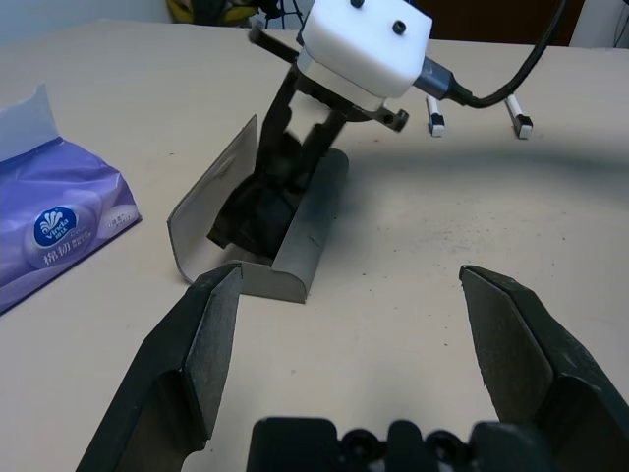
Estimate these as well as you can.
The point at <542, 262> lies at roughly 9.8 inches from the camera.
Of the two, the point at <110, 14> and the point at <47, 195>, the farther is the point at <110, 14>.
The distance from the camera to the point at <151, 181> is 14.1 inches.
From the point at <110, 14> to the point at <542, 262> it is 68.3 inches.
